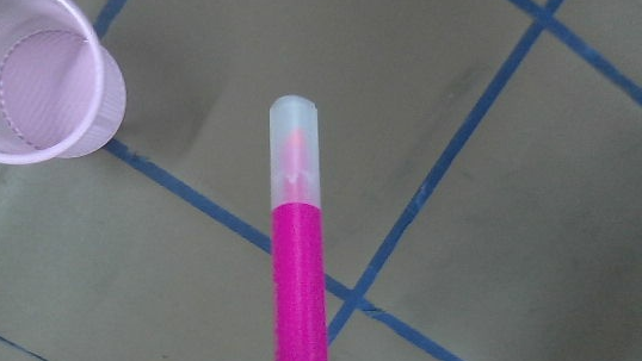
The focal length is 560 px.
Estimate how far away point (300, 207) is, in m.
0.167
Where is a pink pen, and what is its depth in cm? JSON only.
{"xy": [296, 194], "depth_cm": 16.8}
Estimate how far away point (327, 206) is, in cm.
39.4
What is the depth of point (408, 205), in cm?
39.9
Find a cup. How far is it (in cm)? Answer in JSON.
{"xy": [17, 79], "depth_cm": 35.3}
